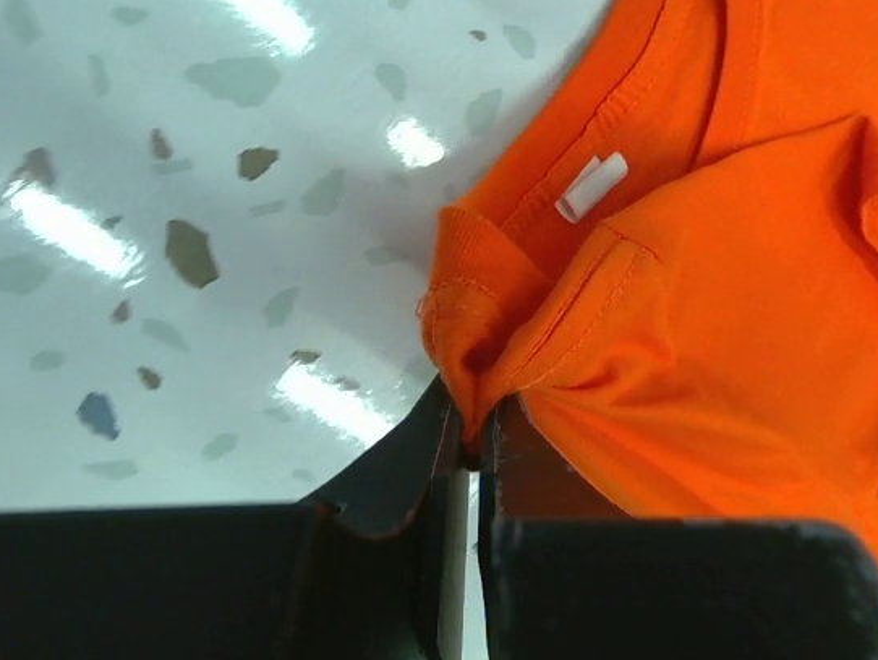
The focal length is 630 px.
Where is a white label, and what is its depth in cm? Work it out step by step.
Location: (592, 185)
Edge pixels: (561, 215), (621, 155)
Apparent size = sqrt((621 - 561)**2 + (215 - 155)**2) = 85 px
True size ~ 2.9 cm
Depth = focal length * true size / apparent size = 630 * 2.9 / 85 = 21.5 cm
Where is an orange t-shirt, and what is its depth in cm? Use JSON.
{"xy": [762, 286], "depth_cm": 24.8}
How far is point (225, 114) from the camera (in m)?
0.18
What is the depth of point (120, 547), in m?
0.03
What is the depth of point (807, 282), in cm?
25.6
